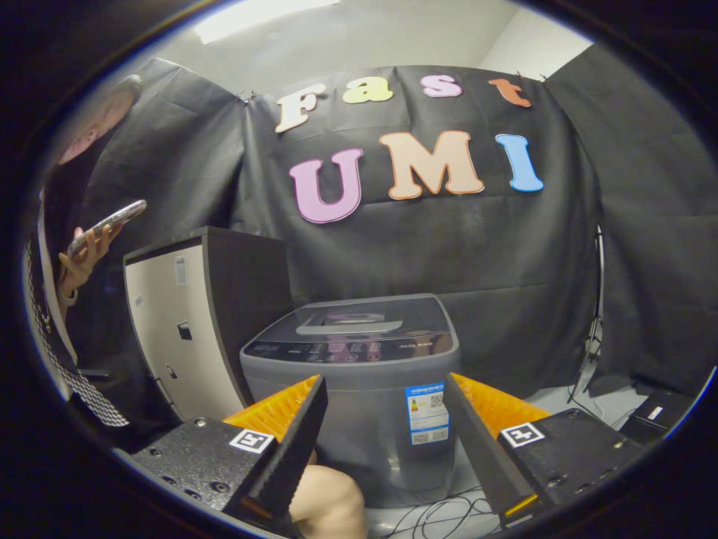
Q: The washing machine @ x=360, y=389 and point x=434, y=349: distance?
1) 12.7 cm 2) 6.7 cm
A: 1) 12.7 cm
Q: What's the z-distance of the washing machine @ x=360, y=389 from the camera?
1) 31.7 cm 2) 21.5 cm
A: 1) 31.7 cm
Q: Guess how far point x=321, y=345 is from the lens.
1) 85.0 cm 2) 39.0 cm
A: 2) 39.0 cm
Q: Judging by depth only, is point x=382, y=254 nearer to the viewer than point x=268, y=324?
1) Yes 2) No
A: 2) No
Q: camera distance: point x=343, y=157 less than point x=310, y=354?
1) No 2) Yes
A: 1) No
